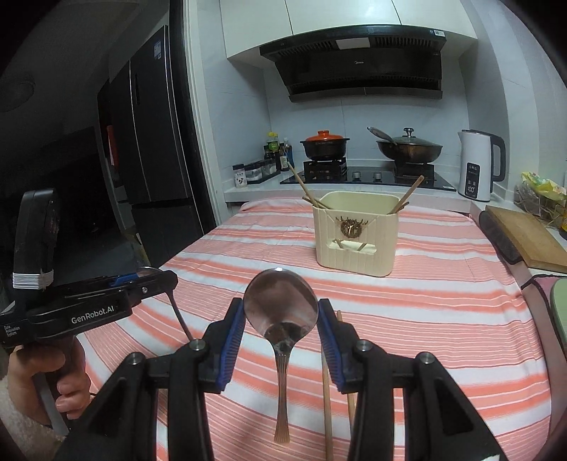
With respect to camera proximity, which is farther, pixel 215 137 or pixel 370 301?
pixel 215 137

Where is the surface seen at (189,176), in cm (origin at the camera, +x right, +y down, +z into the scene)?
(-42.3, -32.0, 92.0)

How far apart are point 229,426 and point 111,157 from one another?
1.92 metres

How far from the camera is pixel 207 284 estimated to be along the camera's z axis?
1.423 ft

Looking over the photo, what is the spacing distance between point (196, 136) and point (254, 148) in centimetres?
41.0

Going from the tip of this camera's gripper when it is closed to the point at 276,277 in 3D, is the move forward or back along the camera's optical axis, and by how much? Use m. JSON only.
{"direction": "back", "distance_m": 0.019}

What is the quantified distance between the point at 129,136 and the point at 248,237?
4.001 ft

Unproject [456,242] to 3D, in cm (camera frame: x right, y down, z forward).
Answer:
(44.5, -0.8, 41.6)

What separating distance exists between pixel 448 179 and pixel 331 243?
862mm

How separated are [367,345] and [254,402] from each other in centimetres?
20.4

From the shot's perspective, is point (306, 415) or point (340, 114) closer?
point (306, 415)

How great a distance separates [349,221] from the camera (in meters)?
0.36

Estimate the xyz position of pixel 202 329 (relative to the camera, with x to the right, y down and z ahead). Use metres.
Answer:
(-0.126, 0.138, 0.323)

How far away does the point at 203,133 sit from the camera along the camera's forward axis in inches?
31.59

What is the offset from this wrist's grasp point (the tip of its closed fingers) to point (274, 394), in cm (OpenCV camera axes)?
(-0.7, 13.9, 8.3)

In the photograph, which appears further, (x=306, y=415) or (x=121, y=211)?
(x=121, y=211)

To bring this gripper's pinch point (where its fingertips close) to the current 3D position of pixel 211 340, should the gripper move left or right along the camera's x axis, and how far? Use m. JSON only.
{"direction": "left", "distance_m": 0.030}

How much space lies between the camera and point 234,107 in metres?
0.94

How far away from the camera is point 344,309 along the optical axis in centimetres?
32.0

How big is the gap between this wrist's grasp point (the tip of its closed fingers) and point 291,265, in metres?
0.33

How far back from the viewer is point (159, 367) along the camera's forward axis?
0.215 ft

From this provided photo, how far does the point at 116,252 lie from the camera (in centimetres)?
263.6

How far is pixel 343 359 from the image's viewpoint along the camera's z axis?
0.238 feet

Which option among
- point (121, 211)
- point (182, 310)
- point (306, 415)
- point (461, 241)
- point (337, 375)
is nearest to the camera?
point (337, 375)

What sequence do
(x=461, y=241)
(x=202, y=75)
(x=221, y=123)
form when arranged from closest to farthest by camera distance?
(x=461, y=241) → (x=202, y=75) → (x=221, y=123)

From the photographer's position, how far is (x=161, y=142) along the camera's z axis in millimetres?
937

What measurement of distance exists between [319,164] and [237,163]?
41.0 cm
